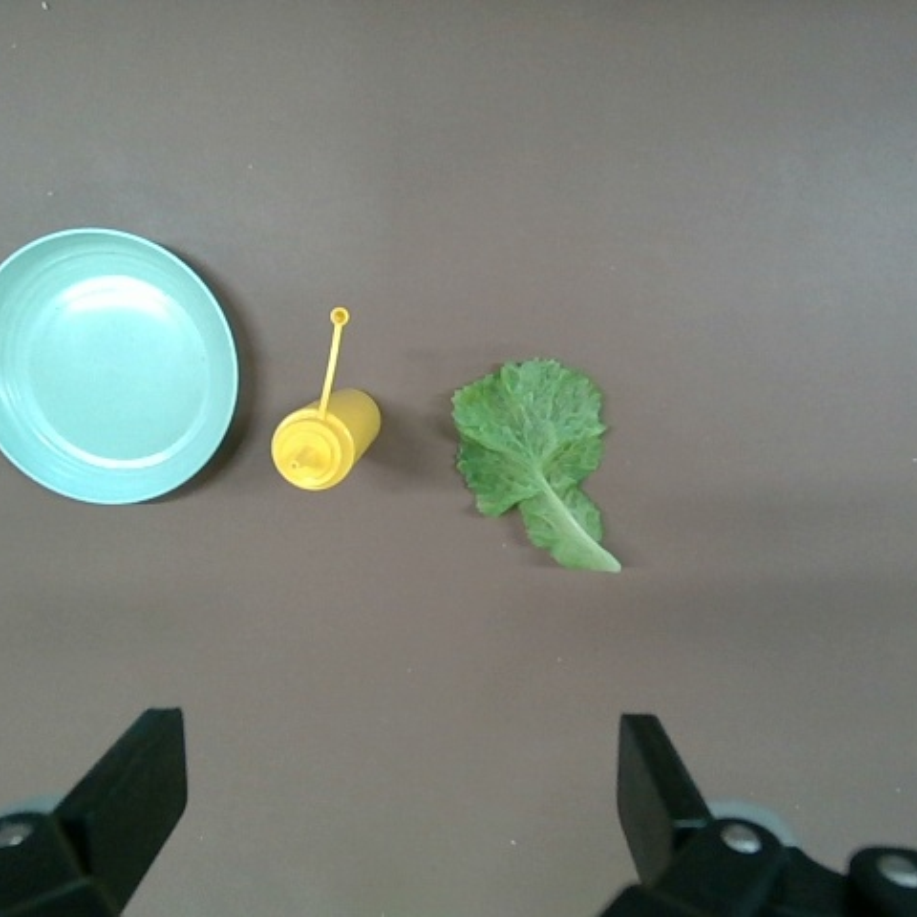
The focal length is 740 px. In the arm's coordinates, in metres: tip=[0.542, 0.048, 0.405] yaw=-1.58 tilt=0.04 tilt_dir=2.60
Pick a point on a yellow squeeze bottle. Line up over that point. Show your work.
Yellow squeeze bottle: pixel (323, 438)
Where the gripper would land: (448, 462)
Offset right in the picture ≈ -0.065 m
Offset up in the picture ≈ 0.036 m
Picture right, in the arm's axes = (cos(yaw), sin(yaw)) = (cos(-1.58), sin(-1.58)) = (-0.009, -1.000)
Picture up, in the arm's axes = (-sin(yaw), cos(yaw)) = (1.000, -0.009)
Move = offset right × picture right + offset up × picture up = -0.065 × (-0.009, -1.000) + 0.036 × (1.000, -0.009) = (0.037, 0.065) m
Target = tip + move = (0.542, 0.048) + (0.037, 0.065) = (0.579, 0.113) m
Distance to move = √(0.037² + 0.065²) = 0.075 m
Lined up already (within 0.02 m)? 0.075 ≥ 0.02, so no
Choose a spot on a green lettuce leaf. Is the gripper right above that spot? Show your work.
Green lettuce leaf: pixel (532, 428)
Where the gripper would land: (448, 462)
Offset right in the picture ≈ 0.062 m
Offset up in the picture ≈ 0.027 m
Picture right, in the arm's axes = (cos(yaw), sin(yaw)) = (cos(-1.58), sin(-1.58)) = (-0.009, -1.000)
Picture up, in the arm's axes = (-sin(yaw), cos(yaw)) = (1.000, -0.009)
Move = offset right × picture right + offset up × picture up = 0.062 × (-0.009, -1.000) + 0.027 × (1.000, -0.009) = (0.026, -0.062) m
Target = tip + move = (0.542, 0.048) + (0.026, -0.062) = (0.568, -0.014) m
Distance to move = √(0.026² + (-0.062)²) = 0.067 m
Lined up (within 0.02 m)? 0.067 ≥ 0.02, so no
